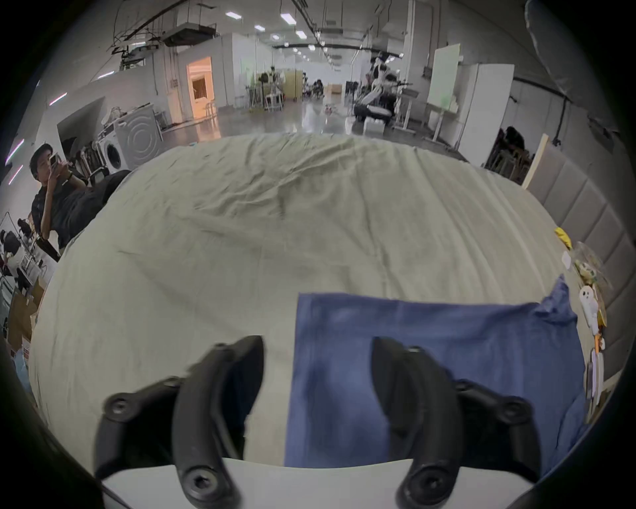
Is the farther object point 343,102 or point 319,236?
point 343,102

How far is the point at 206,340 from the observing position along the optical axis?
0.494ft

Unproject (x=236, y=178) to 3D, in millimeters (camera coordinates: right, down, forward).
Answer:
(-170, -160, 349)

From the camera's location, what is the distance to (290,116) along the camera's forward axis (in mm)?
3246

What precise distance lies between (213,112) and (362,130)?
15.375 feet

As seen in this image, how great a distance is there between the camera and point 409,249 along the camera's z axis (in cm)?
23.9

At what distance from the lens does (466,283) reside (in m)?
0.205

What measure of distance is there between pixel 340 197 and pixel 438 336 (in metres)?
0.253

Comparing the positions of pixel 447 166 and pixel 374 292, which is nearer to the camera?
pixel 374 292

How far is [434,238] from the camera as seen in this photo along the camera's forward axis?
257 millimetres

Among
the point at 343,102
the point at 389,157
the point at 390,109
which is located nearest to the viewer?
the point at 389,157

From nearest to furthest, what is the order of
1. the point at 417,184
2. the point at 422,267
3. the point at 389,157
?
the point at 422,267 → the point at 417,184 → the point at 389,157

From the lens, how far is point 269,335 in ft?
0.528

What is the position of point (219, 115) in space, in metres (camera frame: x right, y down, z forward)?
(-2.915, -4.119, 4.048)

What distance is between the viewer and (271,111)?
373.3cm

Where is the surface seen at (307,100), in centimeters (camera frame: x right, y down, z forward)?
(-34.8, -490.4, 466.6)

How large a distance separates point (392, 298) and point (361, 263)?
5.5 cm

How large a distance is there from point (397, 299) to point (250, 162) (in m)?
0.430

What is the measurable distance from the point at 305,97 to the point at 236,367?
6.957m

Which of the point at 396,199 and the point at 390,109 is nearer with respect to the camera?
the point at 396,199

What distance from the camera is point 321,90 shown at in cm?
458.1

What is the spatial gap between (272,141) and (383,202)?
43.4 centimetres

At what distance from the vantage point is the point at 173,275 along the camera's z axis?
193 millimetres
